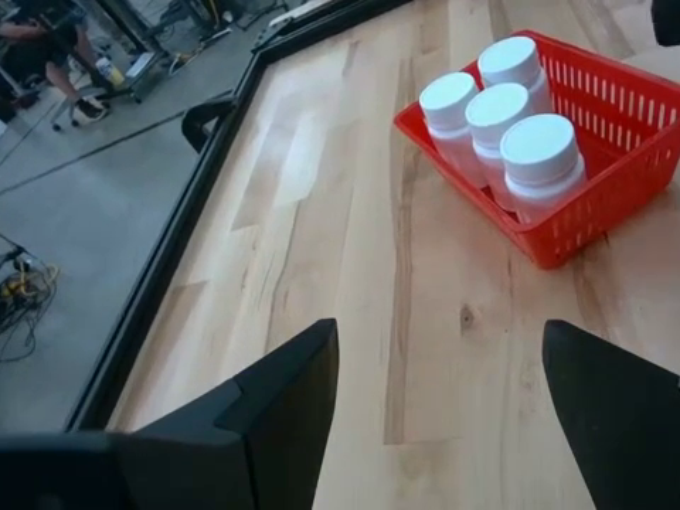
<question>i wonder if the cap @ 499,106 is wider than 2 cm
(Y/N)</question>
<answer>Y</answer>
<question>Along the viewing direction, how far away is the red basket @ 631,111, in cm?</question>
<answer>The red basket @ 631,111 sits about 25.8 cm away.</answer>
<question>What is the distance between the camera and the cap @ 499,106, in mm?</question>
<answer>The depth is 247 mm.</answer>
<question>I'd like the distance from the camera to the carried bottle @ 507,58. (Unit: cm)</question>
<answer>Maybe 27.2 cm.</answer>
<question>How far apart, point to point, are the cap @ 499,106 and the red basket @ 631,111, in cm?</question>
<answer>About 7.8 cm.</answer>
